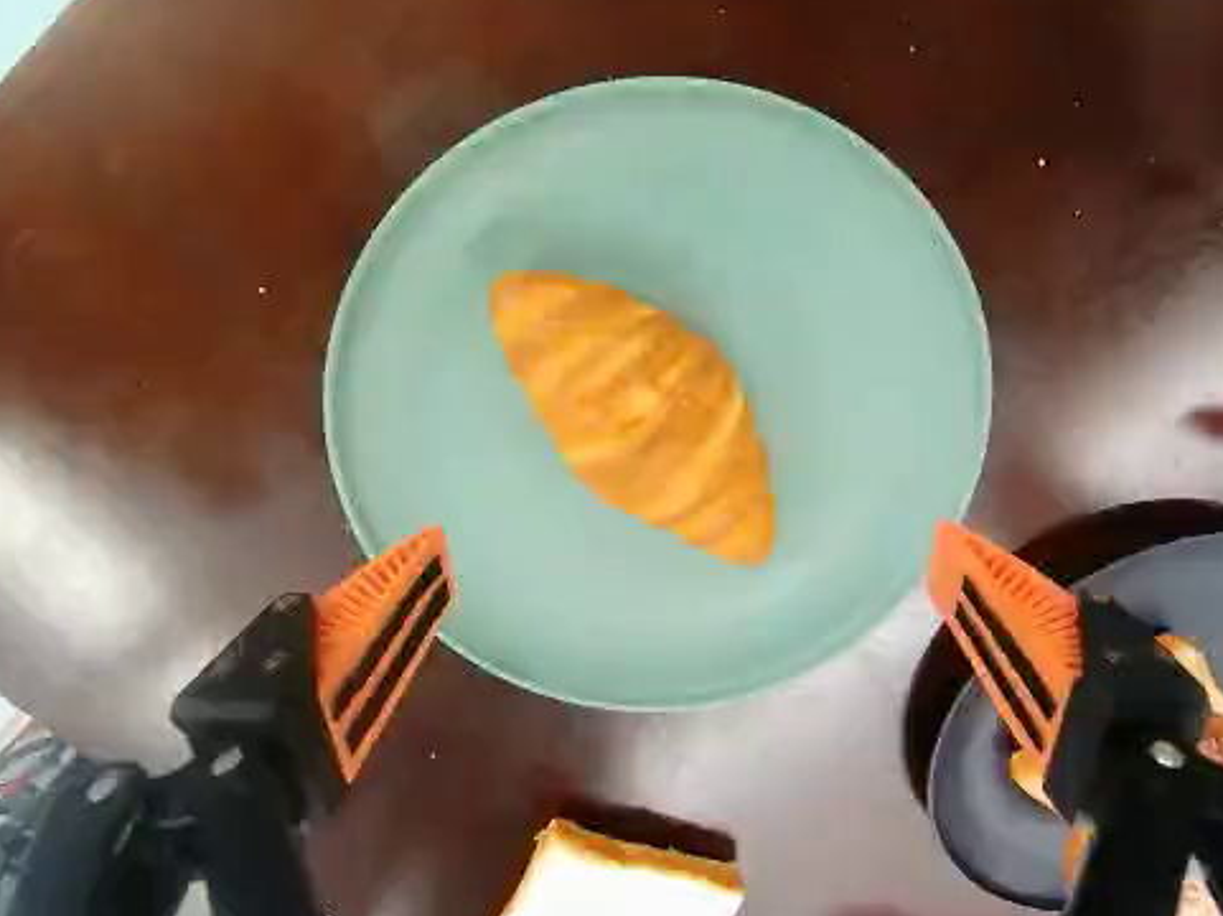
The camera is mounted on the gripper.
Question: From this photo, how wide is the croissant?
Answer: 0.067 metres

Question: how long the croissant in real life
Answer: 0.126 metres

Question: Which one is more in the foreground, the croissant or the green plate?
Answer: the croissant

